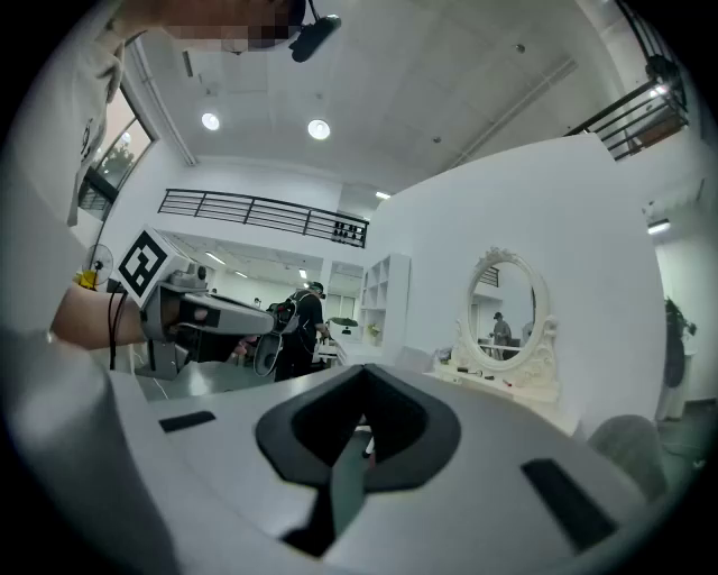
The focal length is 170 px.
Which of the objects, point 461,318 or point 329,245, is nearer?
point 461,318

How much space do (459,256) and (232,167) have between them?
5.614 metres

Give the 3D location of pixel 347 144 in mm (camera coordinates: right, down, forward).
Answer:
(-354, -3330, 3349)

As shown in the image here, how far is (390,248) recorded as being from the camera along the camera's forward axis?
245.5cm

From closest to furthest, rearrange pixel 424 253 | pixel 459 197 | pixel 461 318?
pixel 461 318, pixel 459 197, pixel 424 253

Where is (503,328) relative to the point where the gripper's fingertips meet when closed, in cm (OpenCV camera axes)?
(79.7, 19.1, 67.3)

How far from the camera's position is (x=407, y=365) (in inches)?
57.36

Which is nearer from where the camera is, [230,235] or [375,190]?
[230,235]

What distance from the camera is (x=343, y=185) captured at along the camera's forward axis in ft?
14.022

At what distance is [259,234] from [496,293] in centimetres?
406.8

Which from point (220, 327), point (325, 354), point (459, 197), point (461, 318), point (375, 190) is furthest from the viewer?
point (375, 190)

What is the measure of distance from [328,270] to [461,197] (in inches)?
112.72

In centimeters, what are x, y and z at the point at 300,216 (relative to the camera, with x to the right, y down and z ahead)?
(-142.6, -158.2, 362.9)

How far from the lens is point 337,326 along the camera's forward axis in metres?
2.850

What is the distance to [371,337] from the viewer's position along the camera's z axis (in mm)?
2155

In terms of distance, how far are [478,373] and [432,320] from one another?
601 millimetres

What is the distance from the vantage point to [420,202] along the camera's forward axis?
1.873 m

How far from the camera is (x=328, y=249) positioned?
11.906 feet

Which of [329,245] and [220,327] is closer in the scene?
[220,327]

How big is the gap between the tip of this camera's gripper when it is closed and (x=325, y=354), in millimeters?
2196

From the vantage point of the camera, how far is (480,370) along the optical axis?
31.34 inches

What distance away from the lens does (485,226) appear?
0.964 m

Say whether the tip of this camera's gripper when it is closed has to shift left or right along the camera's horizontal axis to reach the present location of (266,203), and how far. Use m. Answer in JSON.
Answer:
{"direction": "left", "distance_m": 2.198}

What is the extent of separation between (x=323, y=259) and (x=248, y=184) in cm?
285.7

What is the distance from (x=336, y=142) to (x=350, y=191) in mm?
1350

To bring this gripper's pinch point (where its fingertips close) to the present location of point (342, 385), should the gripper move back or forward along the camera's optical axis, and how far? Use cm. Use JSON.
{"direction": "back", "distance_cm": 2.6}

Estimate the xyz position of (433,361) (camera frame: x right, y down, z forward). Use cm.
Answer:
(54.0, 57.6, 117.1)
